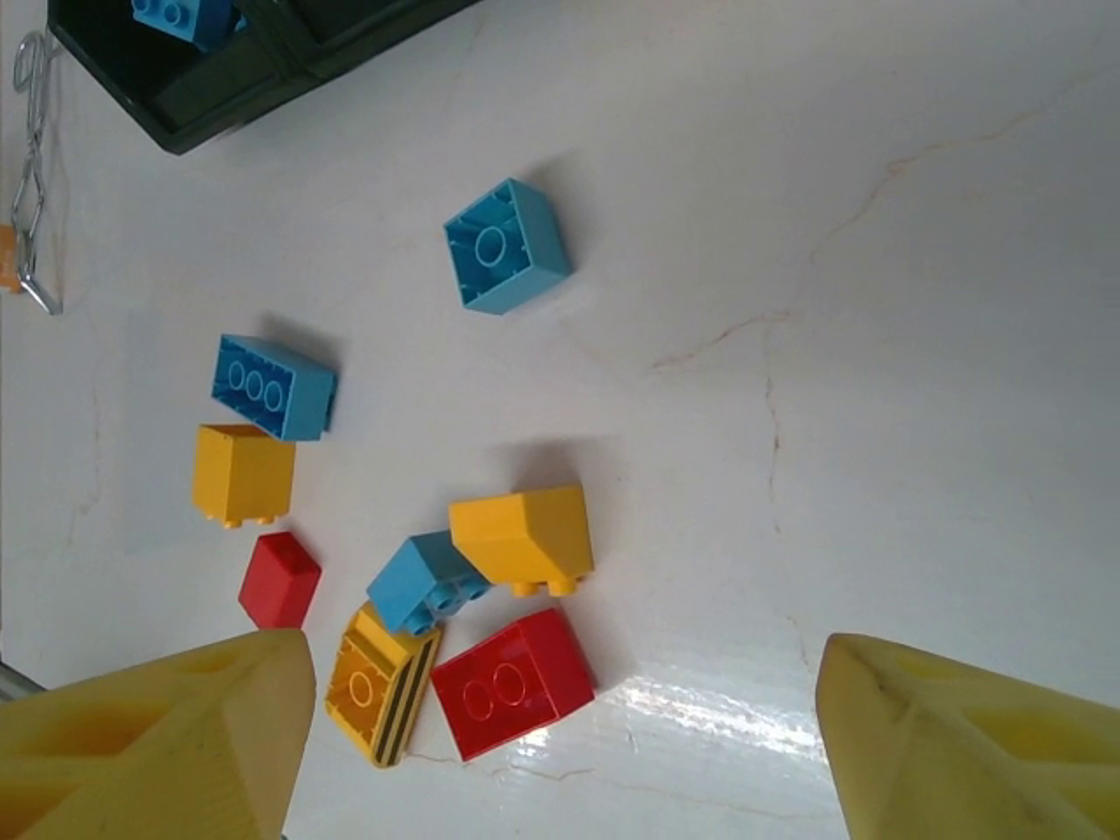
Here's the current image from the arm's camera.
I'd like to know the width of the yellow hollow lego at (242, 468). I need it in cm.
~4.3 cm.
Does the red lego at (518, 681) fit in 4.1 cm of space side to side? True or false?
True.
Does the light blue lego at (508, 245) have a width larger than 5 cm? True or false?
False.
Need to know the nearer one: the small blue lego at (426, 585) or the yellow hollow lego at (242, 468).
The small blue lego.
